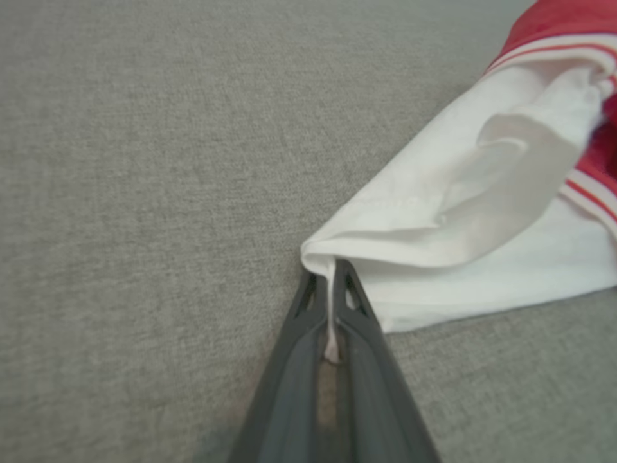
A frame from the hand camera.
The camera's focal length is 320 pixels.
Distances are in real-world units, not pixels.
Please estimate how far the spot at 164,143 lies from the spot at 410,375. Around 4.2 in.
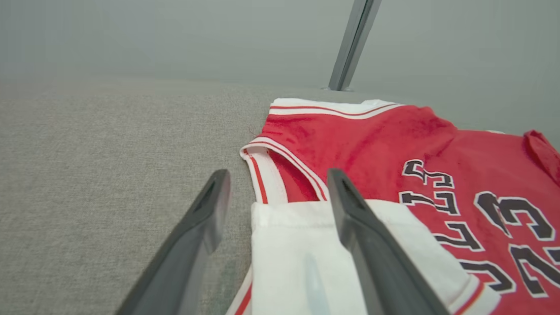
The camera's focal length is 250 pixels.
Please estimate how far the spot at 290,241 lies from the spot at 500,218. Around 7.4 in.
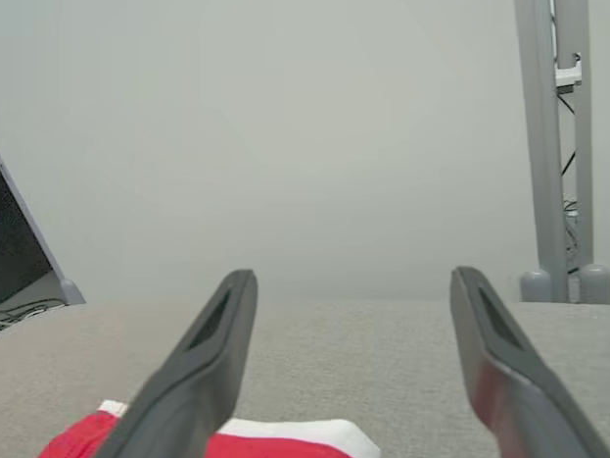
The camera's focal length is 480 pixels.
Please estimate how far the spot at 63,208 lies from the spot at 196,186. Around 14.3 in.
